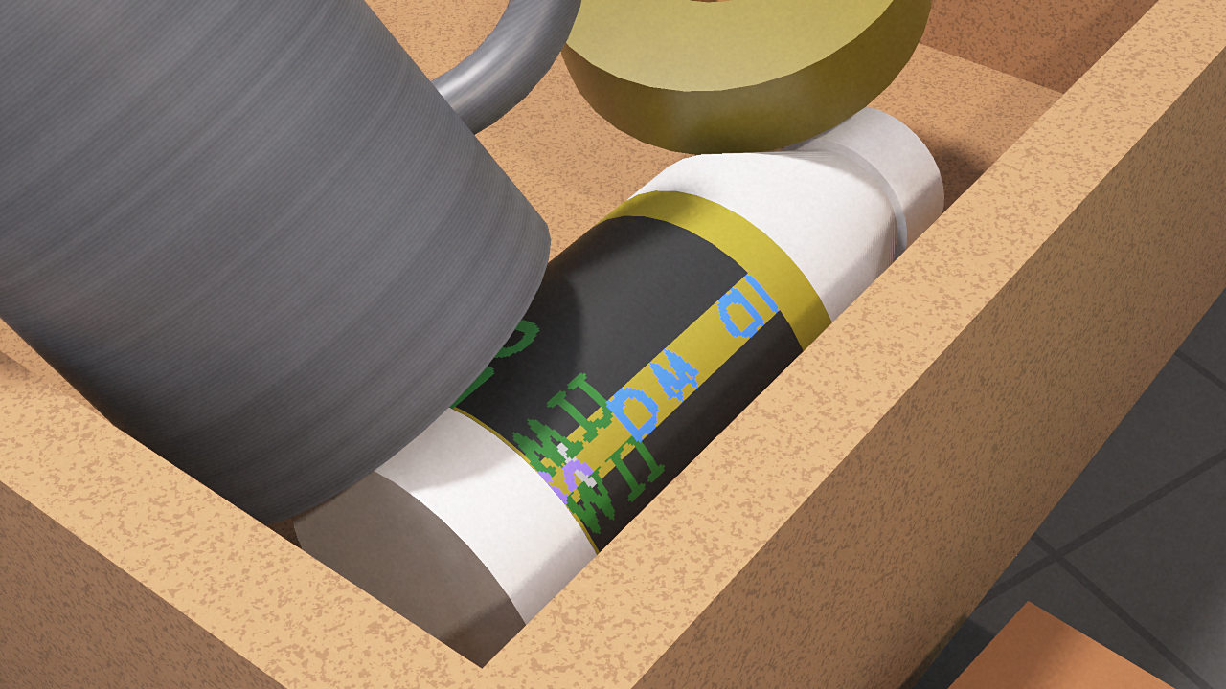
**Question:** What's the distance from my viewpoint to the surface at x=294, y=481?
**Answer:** The surface at x=294, y=481 sits about 21.4 cm away.

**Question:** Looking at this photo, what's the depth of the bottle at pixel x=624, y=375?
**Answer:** The bottle at pixel x=624, y=375 sits about 23.5 cm away.

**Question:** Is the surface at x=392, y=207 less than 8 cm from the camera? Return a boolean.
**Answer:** false

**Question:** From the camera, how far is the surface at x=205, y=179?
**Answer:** Looks like 19.5 cm.

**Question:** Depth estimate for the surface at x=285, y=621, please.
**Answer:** It's about 17.5 cm away.

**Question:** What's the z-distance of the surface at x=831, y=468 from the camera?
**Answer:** 18.8 cm, roughly.

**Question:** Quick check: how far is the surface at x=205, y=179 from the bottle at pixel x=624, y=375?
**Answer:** Around 6.9 cm.

